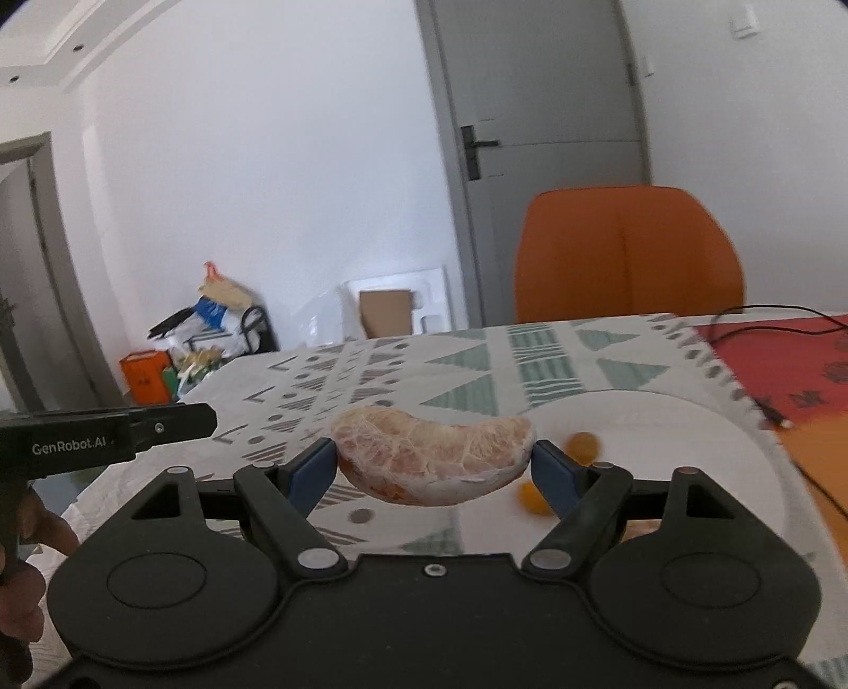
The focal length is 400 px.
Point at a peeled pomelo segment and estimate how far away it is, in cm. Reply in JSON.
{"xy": [432, 459], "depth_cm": 12.5}
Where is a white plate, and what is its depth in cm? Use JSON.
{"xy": [663, 424], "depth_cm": 25.1}
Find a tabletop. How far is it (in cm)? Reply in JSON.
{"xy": [541, 361], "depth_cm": 41.1}
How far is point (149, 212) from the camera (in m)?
1.698
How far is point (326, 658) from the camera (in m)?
0.036
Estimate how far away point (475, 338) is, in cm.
49.1
